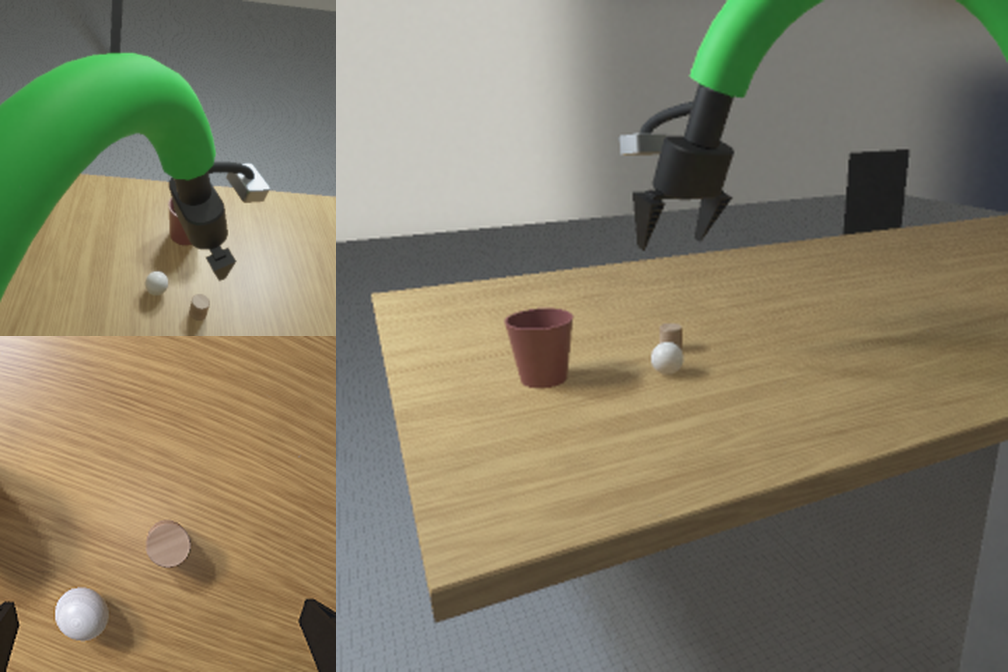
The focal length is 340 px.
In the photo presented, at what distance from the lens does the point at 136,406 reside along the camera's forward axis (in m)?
0.250

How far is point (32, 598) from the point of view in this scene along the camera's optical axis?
0.818ft

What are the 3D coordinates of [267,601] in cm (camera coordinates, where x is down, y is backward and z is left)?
(7.7, -25.6, -8.1)

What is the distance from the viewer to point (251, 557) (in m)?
0.255

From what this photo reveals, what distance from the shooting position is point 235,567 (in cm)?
25.5

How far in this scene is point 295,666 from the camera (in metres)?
0.259

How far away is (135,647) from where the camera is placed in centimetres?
25.3

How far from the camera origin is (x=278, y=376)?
25.4cm

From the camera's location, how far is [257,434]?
0.254 m

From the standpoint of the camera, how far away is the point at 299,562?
0.843ft
